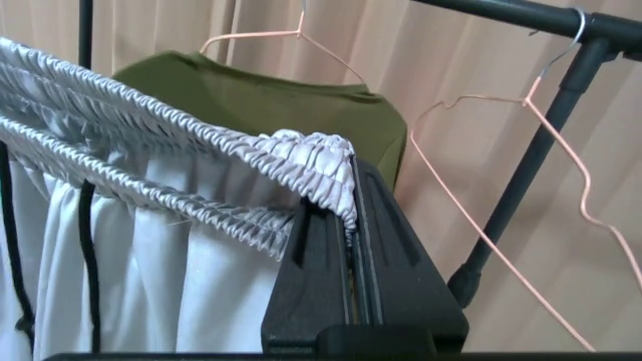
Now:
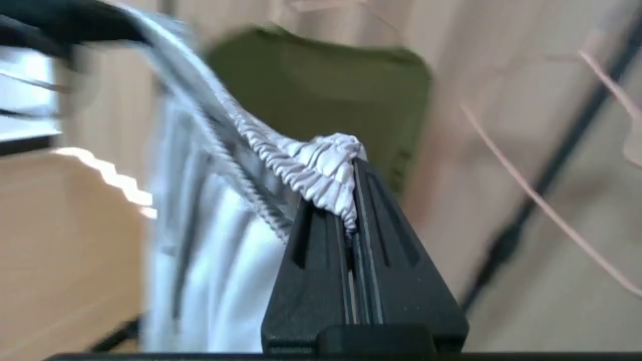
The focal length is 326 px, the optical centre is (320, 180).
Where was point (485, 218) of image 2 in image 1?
[436, 250]
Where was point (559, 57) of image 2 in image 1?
[496, 96]
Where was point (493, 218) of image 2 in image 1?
[444, 250]
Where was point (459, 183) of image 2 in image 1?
[410, 216]
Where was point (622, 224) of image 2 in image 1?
[561, 252]
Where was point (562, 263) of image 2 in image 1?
[511, 292]
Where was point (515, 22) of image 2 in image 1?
[454, 61]
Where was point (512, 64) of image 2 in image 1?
[454, 101]
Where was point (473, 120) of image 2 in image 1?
[421, 155]
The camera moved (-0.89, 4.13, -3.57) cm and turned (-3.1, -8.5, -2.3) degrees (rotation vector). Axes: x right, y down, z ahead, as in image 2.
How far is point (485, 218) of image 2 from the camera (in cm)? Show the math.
Same point in image 1: (436, 250)
Lens distortion: small
With the camera's turn undone = (436, 250) rotated by (3.1, 8.5, 2.3) degrees = (490, 242)
Disparity in y = 242 − 218 = 24 px
Pixels from centre = 242 − 180 = 62 px
Depth = (focal length × move down − pixels from centre × move ahead) ÷ disparity = (326 × 4.13 − 62 × (-3.57)) ÷ 24 = (1346.38 − (-221.34)) ÷ 24 = 1567.72 ÷ 24 = 65.3 cm
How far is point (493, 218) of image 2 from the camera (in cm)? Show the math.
Same point in image 1: (444, 250)
Lens distortion: small
With the camera's turn undone = (444, 250) rotated by (3.1, 8.5, 2.3) degrees = (499, 242)
Disparity in y = 242 − 218 = 24 px
Pixels from centre = 242 − 180 = 62 px
Depth = (focal length × move down − pixels from centre × move ahead) ÷ disparity = (326 × 4.13 − 62 × (-3.57)) ÷ 24 = (1346.38 − (-221.34)) ÷ 24 = 1567.72 ÷ 24 = 65.3 cm
